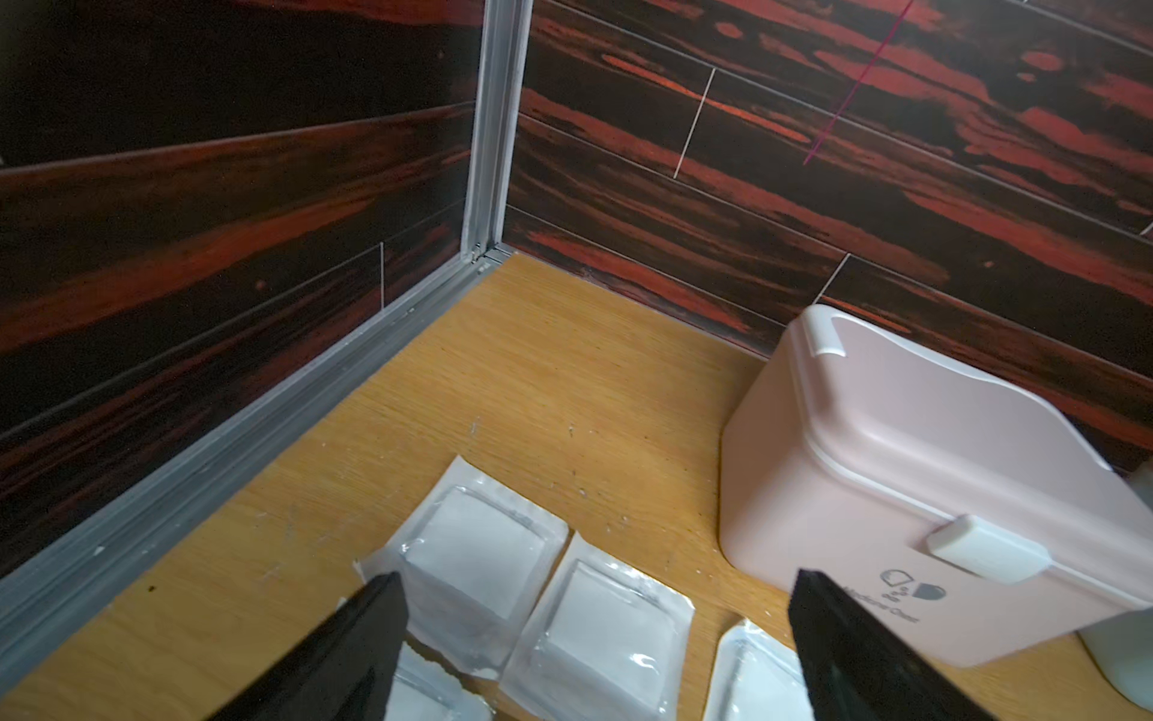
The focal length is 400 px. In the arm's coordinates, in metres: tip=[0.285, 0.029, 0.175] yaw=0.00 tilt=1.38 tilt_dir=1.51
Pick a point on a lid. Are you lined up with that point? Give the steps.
Lid: at (926, 429)
Going straight down, the gripper lands: below the image
Offset right in the image ≈ 0.207 m
Offset up in the image ≈ 0.117 m
Image right, in the arm's axes = (cos(yaw), sin(yaw)) = (cos(0.00), sin(0.00)) = (1.000, 0.000)
Image up, in the arm's axes = (-sin(yaw), cos(yaw)) = (0.000, 1.000)
Move = offset right × image right + offset up × image up = 0.207 × (1.000, 0.000) + 0.117 × (0.000, 1.000) = (0.207, 0.117) m
New position = tip + move = (0.285, 0.029) + (0.207, 0.117) = (0.492, 0.146) m
Distance to move = √(0.207² + 0.117²) = 0.238 m
Lined up (within 0.02 m)? 0.238 ≥ 0.02, so no
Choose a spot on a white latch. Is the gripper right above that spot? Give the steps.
White latch: at (974, 544)
Going straight down, the gripper lands: below the image
Offset right in the image ≈ 0.230 m
Offset up in the image ≈ 0.070 m
Image right, in the arm's axes = (cos(yaw), sin(yaw)) = (cos(0.00), sin(0.00)) = (1.000, 0.000)
Image up, in the arm's axes = (-sin(yaw), cos(yaw)) = (0.000, 1.000)
Move = offset right × image right + offset up × image up = 0.230 × (1.000, 0.000) + 0.070 × (0.000, 1.000) = (0.230, 0.070) m
New position = tip + move = (0.285, 0.029) + (0.230, 0.070) = (0.515, 0.099) m
Distance to move = √(0.230² + 0.070²) = 0.240 m
Lined up (within 0.02 m)? 0.240 ≥ 0.02, so no
